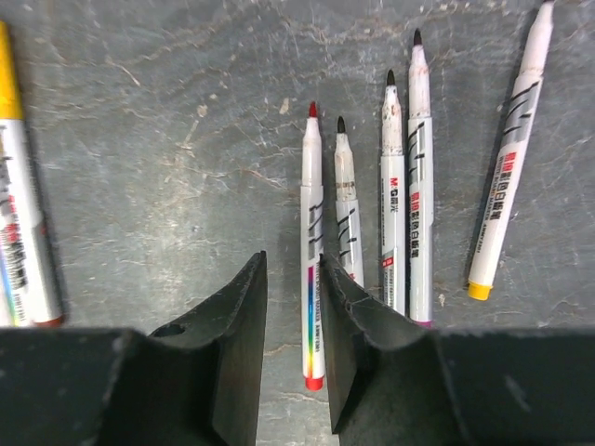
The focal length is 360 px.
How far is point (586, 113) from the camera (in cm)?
16.1
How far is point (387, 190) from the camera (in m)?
0.159
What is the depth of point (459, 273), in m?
0.175
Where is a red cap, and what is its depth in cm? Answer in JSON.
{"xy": [312, 383], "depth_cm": 17.9}
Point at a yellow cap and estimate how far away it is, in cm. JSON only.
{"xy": [478, 292], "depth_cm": 16.8}
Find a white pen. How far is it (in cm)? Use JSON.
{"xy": [527, 84], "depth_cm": 15.1}
